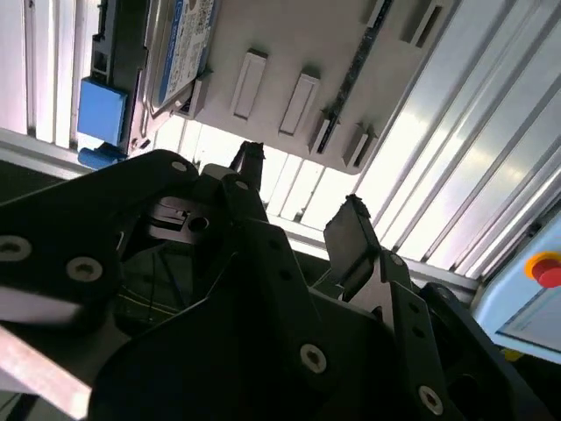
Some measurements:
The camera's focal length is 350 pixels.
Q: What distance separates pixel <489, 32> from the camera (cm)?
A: 28.1 cm
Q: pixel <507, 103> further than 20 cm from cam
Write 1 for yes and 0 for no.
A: 1
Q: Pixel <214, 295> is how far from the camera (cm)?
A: 7.8 cm
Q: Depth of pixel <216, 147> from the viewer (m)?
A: 0.340 m
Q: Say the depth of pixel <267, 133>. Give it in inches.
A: 12.7 in
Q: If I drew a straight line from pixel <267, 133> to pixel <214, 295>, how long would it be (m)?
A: 0.260 m
